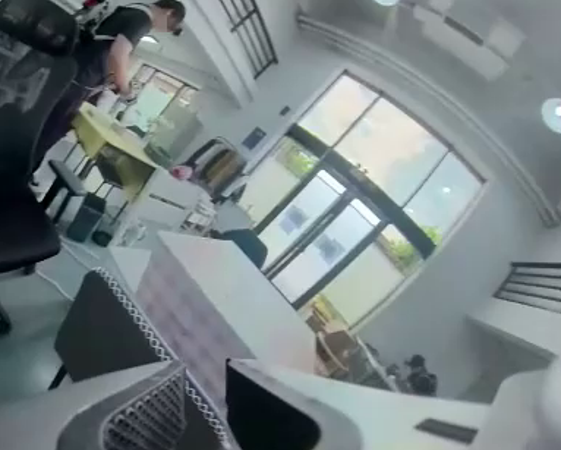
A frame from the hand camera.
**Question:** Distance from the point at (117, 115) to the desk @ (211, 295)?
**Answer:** About 20.7 ft apart.

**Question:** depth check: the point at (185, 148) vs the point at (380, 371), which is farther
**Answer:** The point at (185, 148).

